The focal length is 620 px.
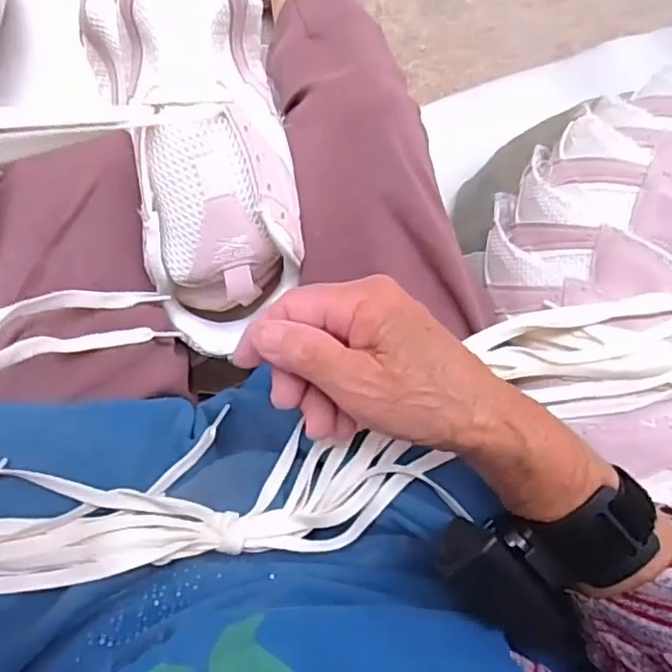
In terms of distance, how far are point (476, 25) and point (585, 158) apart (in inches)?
17.87

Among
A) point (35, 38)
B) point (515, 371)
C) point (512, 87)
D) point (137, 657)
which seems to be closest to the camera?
point (137, 657)

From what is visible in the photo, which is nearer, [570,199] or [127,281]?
[127,281]

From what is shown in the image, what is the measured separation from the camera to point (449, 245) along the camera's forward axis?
14.17 inches

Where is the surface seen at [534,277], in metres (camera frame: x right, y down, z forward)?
(0.119, -0.035, 0.375)

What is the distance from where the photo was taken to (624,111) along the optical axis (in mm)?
404

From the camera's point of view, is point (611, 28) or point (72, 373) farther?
point (611, 28)

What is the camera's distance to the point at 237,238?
0.338 metres

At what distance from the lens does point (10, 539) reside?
296mm

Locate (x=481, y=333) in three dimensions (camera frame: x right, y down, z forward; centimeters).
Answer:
(8.4, -0.2, 35.8)

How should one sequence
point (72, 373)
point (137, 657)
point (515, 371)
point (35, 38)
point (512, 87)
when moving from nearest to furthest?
point (137, 657) < point (72, 373) < point (515, 371) < point (35, 38) < point (512, 87)

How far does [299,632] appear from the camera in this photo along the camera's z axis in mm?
250

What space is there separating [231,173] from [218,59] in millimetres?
59

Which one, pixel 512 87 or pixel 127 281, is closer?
pixel 127 281

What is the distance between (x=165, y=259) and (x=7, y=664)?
0.705ft

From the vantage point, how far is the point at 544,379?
36.9 cm

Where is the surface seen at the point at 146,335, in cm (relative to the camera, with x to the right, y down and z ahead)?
(-10.6, 0.0, 34.3)

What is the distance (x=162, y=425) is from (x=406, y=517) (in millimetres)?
145

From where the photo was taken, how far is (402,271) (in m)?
0.351

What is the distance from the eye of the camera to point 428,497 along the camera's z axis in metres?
0.329

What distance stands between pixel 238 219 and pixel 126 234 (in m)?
0.064

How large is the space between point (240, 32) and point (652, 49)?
636 millimetres

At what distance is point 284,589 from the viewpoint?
0.968 ft
